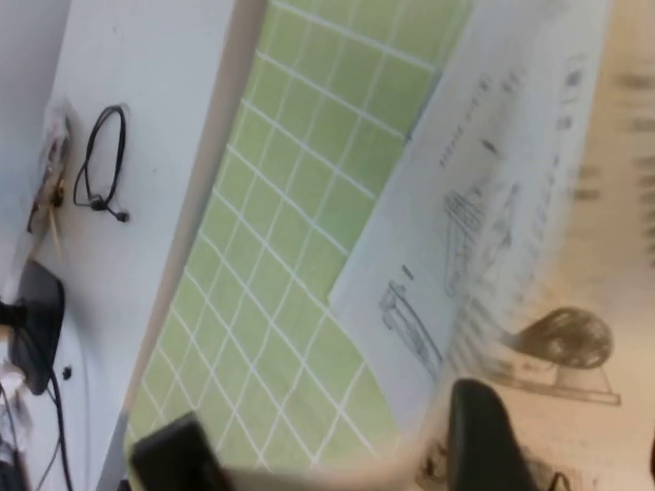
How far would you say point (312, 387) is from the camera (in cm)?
42.4

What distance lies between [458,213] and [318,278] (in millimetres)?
134

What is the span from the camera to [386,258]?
38.1cm

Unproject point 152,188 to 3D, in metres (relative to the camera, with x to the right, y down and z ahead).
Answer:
(-0.192, -0.062, 0.703)

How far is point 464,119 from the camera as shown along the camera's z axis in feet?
1.150

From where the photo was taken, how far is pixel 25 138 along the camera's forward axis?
45.66 inches

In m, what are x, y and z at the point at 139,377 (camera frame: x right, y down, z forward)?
(-0.192, 0.136, 0.651)

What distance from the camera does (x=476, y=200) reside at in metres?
0.326

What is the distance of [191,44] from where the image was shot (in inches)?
26.72

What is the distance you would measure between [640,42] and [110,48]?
2.572 feet

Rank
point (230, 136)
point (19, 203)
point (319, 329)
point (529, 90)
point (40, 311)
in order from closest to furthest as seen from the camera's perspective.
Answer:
1. point (529, 90)
2. point (319, 329)
3. point (230, 136)
4. point (40, 311)
5. point (19, 203)

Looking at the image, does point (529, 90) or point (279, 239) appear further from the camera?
point (279, 239)

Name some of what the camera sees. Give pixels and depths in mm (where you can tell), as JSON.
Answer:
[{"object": "curled page", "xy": [483, 192], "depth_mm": 324}, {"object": "cable", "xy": [99, 161]}]

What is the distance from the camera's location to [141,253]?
701mm

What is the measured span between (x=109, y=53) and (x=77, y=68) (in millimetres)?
147

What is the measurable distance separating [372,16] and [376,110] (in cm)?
6.9

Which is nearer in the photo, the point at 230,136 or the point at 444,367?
the point at 444,367

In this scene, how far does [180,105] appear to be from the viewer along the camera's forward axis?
67.8 cm
